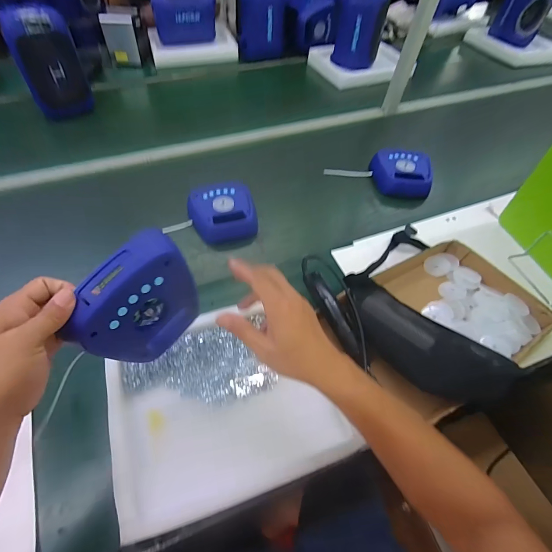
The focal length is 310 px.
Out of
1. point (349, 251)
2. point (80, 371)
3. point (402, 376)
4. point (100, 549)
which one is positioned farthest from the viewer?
point (349, 251)

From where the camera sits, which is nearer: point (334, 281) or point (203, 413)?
point (203, 413)

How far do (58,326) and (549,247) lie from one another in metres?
0.927

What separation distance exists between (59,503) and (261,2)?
1.597m

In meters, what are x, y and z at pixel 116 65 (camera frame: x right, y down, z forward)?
(-0.635, -0.814, 1.263)

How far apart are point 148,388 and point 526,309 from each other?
717mm

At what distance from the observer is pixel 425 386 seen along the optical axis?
52.1 centimetres

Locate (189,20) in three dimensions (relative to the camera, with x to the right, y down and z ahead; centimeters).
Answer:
(-35.1, -99.4, 131.4)

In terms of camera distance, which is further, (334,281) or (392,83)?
(392,83)

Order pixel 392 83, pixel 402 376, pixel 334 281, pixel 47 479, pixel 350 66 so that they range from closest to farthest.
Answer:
1. pixel 47 479
2. pixel 402 376
3. pixel 334 281
4. pixel 392 83
5. pixel 350 66

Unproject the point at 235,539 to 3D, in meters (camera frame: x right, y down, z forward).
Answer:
(-0.071, 0.452, 0.476)

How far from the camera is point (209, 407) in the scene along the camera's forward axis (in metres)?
0.467

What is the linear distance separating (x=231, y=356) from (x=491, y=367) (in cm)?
42.4

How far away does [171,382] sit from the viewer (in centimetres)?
48.3

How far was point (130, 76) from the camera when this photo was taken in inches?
49.49

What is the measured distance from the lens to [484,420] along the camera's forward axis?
85.6cm

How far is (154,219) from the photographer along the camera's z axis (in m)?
0.841

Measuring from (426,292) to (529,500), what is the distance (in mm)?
666

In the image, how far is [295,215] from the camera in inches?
34.10

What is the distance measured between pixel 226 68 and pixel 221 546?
159.5cm

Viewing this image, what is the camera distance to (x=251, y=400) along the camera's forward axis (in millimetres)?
478

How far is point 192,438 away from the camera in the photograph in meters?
0.435

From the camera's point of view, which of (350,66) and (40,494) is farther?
(350,66)
